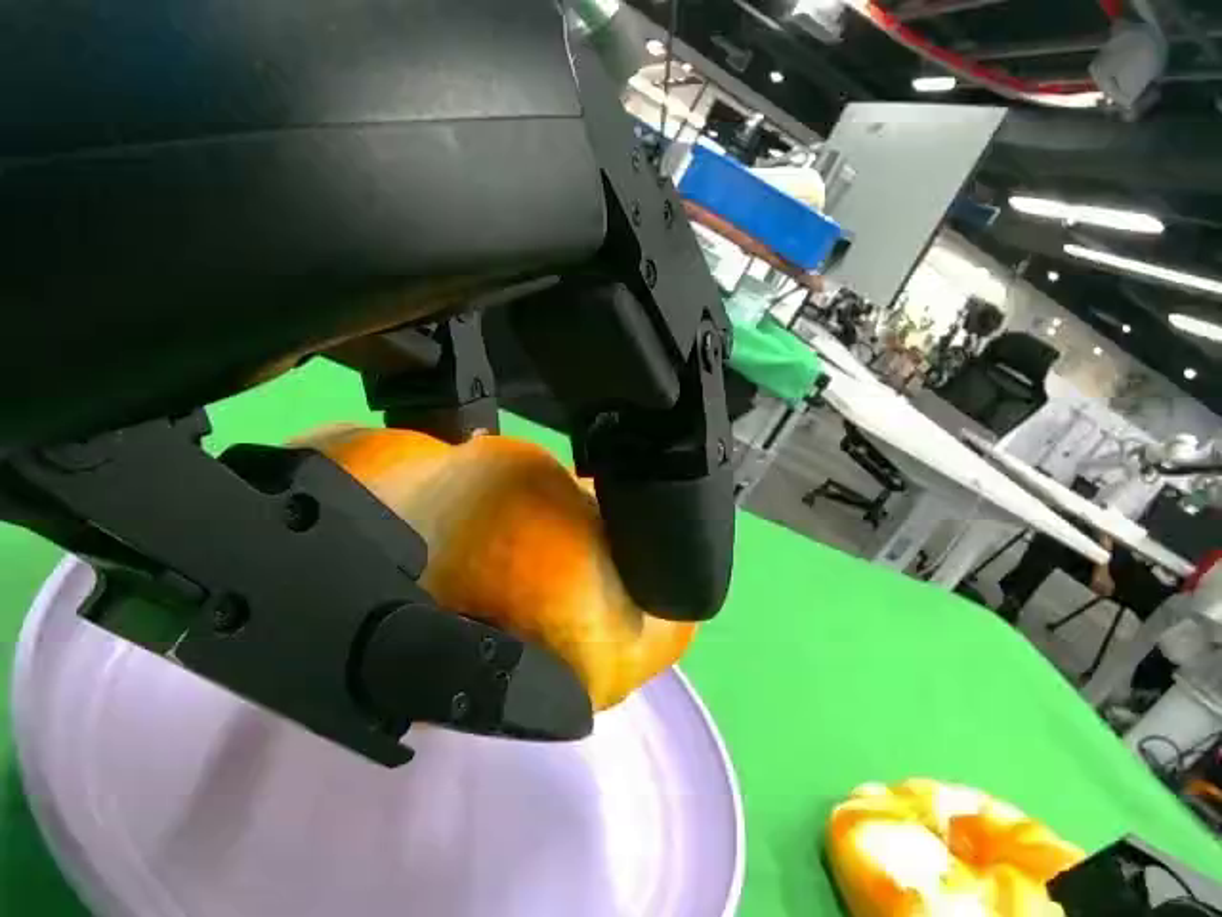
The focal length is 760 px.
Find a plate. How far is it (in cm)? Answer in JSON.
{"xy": [184, 803], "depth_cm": 16.3}
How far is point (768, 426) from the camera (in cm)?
103.7
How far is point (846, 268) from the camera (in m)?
1.394
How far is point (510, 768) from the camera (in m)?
0.224
